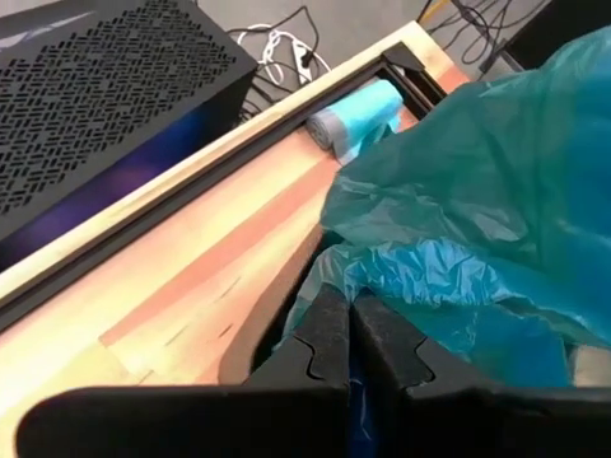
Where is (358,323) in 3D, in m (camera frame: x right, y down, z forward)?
(0.011, 0.019, 0.084)

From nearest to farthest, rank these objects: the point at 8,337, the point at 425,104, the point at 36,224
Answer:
the point at 8,337
the point at 36,224
the point at 425,104

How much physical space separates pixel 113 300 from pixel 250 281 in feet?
0.438

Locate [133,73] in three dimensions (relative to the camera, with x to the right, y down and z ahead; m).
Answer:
(-0.296, -0.268, 0.713)

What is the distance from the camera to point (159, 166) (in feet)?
2.491

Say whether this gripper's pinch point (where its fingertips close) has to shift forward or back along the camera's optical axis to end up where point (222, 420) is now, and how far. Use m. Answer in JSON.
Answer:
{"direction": "back", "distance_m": 0.074}

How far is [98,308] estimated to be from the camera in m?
0.380

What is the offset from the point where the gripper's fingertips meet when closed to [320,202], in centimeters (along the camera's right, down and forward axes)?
(0.6, -5.3, 41.2)

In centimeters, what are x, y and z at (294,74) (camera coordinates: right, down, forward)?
(-4.2, -59.9, 160.1)

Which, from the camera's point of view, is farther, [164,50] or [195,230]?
[164,50]

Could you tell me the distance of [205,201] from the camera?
46.1 centimetres

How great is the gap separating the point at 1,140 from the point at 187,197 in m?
0.350

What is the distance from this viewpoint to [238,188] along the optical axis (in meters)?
0.483

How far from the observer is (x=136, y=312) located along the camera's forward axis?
392 millimetres

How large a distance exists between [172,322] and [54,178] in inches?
13.53

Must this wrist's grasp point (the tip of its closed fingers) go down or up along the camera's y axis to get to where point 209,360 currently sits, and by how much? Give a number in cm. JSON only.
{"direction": "down", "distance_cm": 10.8}

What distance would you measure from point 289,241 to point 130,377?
0.705 feet

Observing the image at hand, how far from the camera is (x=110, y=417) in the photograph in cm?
3.5

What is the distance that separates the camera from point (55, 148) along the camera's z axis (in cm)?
61.3

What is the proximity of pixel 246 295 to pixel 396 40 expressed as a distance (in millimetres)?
510

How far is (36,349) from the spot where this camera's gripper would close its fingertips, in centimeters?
35.0

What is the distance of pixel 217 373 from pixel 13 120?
498 millimetres

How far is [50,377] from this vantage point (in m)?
0.347

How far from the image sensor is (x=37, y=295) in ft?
1.169

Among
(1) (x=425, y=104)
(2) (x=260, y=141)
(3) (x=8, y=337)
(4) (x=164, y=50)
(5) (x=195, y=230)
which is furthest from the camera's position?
(4) (x=164, y=50)

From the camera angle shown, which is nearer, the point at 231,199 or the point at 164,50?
the point at 231,199

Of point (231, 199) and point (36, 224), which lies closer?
point (231, 199)
